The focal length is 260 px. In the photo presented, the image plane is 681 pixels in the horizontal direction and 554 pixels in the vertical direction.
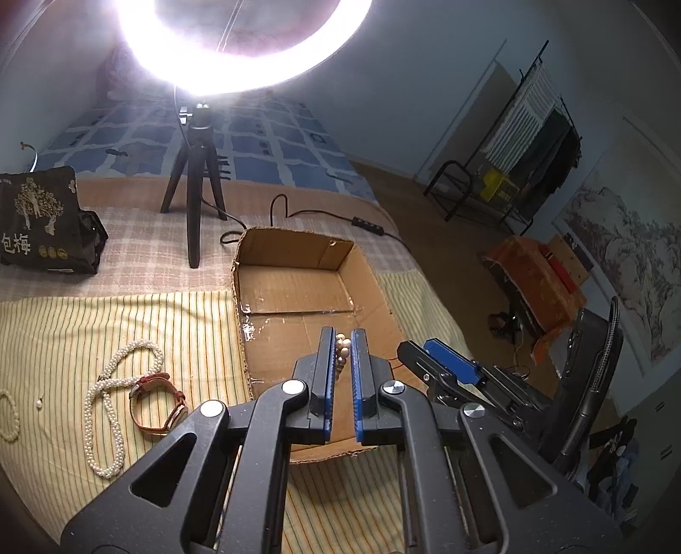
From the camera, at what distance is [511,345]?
3.607 ft

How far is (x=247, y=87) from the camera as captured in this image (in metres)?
0.218

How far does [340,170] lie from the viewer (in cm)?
75.6

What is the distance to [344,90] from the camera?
136.8 cm

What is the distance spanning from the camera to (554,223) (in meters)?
2.336

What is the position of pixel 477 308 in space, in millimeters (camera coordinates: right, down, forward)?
(689, 199, 1185)

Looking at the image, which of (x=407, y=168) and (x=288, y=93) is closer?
(x=288, y=93)

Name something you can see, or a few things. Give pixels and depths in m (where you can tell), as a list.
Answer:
- open cardboard box (294, 245): 0.350 m
- black bag (41, 226)
- white pearl necklace (107, 396)
- tripod (194, 179): 0.267 m
- small bead bracelet (9, 416)
- cream bead necklace (341, 354)

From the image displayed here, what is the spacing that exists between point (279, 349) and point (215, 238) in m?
0.196

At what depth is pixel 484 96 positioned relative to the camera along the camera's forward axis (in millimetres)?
1573

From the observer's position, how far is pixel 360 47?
114.4 cm

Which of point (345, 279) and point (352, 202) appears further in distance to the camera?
point (352, 202)

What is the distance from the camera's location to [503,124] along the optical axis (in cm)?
137.3

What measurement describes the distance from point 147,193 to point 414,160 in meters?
2.019

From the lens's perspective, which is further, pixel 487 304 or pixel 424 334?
pixel 487 304

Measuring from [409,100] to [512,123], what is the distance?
30.60 inches

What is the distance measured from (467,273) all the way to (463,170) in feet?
2.518

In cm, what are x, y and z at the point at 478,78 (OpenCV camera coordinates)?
(106.9, -148.4, 143.0)
